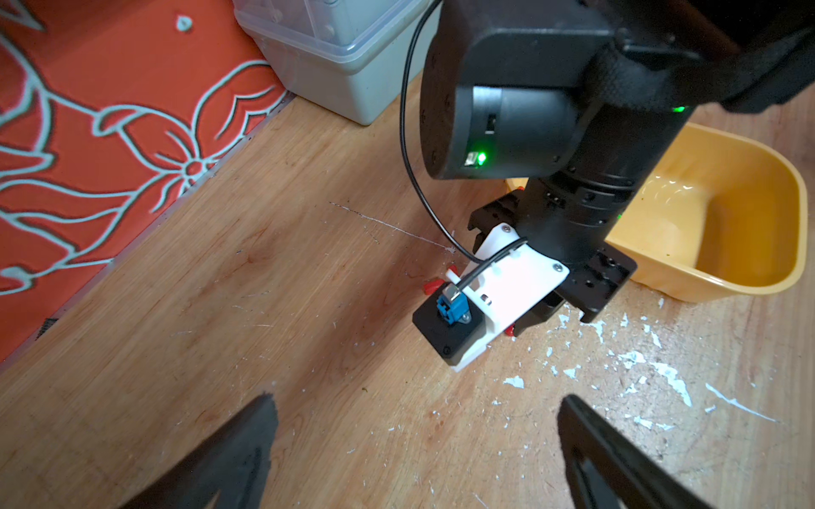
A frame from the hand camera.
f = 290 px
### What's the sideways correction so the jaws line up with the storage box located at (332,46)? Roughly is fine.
90 millimetres left, roughly.

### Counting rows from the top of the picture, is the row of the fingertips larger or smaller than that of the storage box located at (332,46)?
The row number is larger for the fingertips.

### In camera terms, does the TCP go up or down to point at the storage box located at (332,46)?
Camera frame says up.

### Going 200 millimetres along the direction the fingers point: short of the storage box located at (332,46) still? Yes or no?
yes

